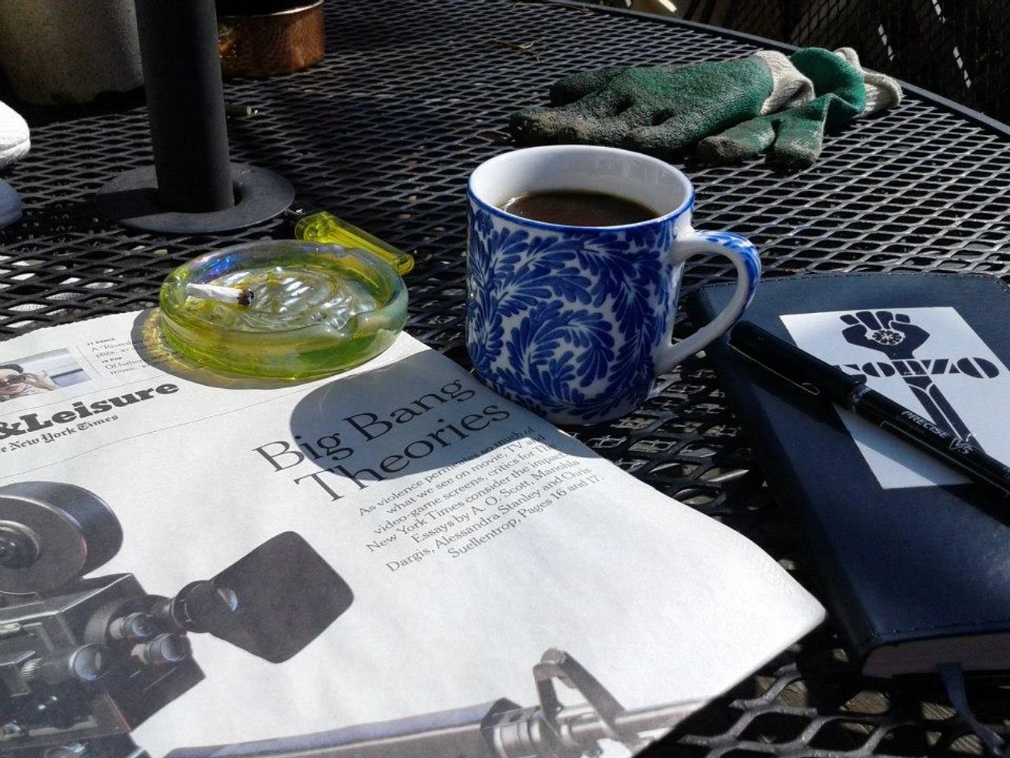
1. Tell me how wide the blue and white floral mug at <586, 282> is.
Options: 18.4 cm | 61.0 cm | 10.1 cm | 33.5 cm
10.1 cm
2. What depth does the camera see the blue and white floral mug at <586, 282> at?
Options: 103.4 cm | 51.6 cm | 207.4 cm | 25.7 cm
51.6 cm
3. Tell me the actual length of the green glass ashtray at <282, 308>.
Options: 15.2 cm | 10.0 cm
10.0 cm
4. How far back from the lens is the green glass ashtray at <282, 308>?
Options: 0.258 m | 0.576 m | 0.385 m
0.576 m
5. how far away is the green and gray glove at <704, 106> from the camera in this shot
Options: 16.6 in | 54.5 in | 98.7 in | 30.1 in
30.1 in
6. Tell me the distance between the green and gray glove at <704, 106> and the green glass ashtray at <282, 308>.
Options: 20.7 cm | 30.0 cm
30.0 cm
